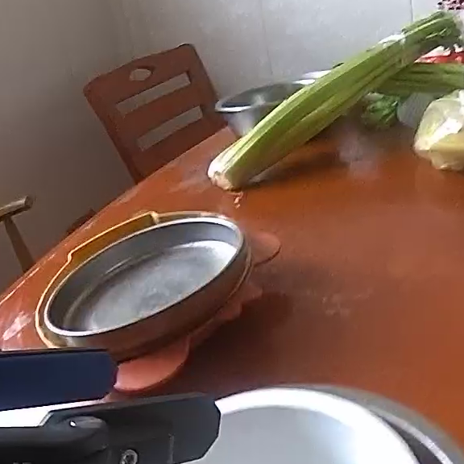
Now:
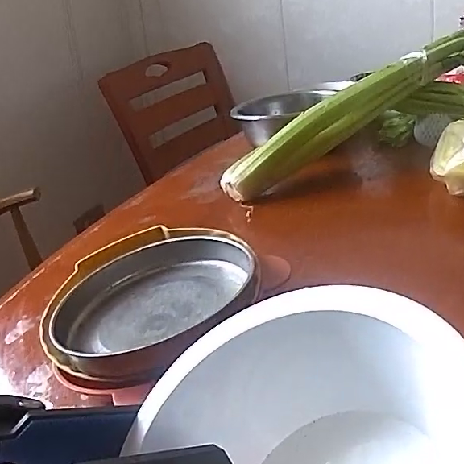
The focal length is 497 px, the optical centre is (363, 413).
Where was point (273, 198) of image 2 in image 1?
[261, 184]
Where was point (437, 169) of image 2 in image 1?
[420, 144]
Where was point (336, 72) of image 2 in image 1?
[318, 63]
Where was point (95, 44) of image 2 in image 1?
[78, 52]
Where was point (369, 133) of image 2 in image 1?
[353, 117]
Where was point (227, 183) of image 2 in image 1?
[215, 172]
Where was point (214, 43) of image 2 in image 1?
[196, 44]
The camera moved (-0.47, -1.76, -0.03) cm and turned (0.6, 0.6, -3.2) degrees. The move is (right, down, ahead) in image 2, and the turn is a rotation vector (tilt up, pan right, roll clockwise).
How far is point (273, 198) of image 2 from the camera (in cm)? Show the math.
Match in image 1: (261, 184)
Lens distortion: too large to triangulate
Estimated depth ≈ 47.8 cm
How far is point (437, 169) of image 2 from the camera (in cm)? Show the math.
Match in image 1: (420, 144)
Lens distortion: too large to triangulate
Estimated depth ≈ 44.1 cm
